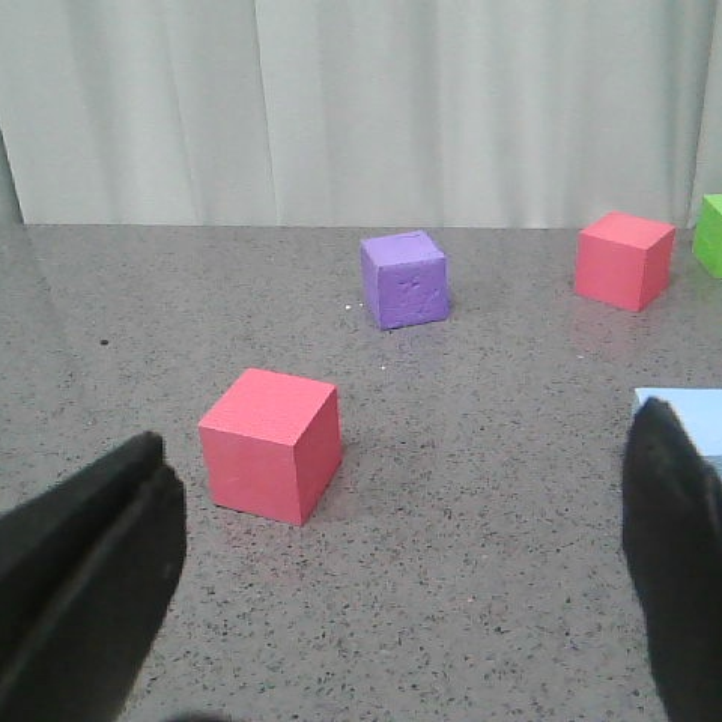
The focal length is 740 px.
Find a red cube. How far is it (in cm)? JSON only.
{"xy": [271, 432], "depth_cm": 40.5}
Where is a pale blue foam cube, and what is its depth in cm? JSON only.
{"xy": [715, 417], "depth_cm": 41.3}
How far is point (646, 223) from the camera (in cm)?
64.5
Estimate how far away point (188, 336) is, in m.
0.61
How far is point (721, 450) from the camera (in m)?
0.39
